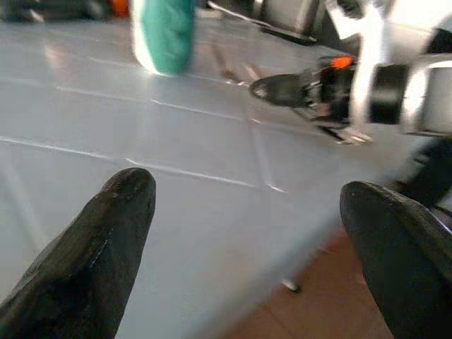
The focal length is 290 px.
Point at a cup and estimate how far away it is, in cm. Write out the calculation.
Pixel: (164, 36)
Edge pixels: (132, 38), (193, 38)
Span in pixels = 193 − 132 = 61 px
True span ≈ 7.6 cm
Depth = focal length × true span ÷ span in pixels = 290 × 7.6 ÷ 61 = 36.1 cm
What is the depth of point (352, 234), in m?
0.09
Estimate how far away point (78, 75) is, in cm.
33.1
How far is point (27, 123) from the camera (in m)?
0.24
